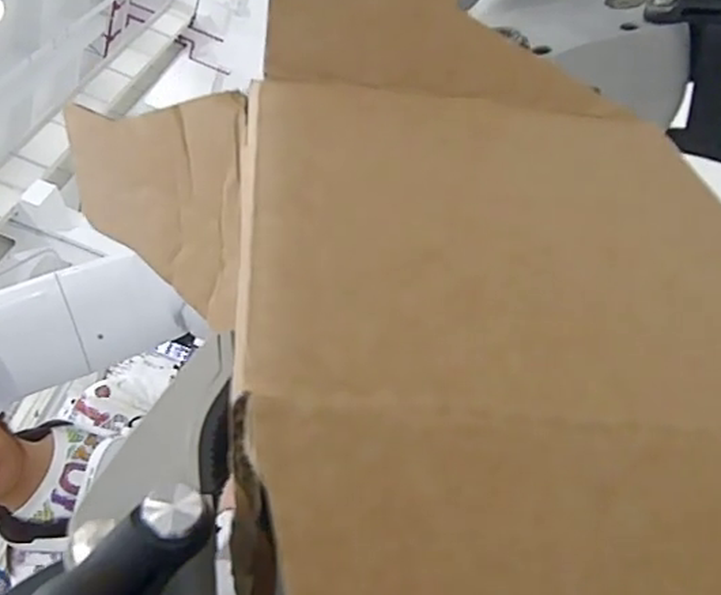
Of pixel (x=580, y=245) and pixel (x=210, y=41), the camera is farther from pixel (x=210, y=41).
Behind pixel (x=710, y=274), at a greater camera distance, sits pixel (x=19, y=30), by 213.3 inches.
Of pixel (x=173, y=315) and pixel (x=597, y=395), nearest the camera position is pixel (x=597, y=395).
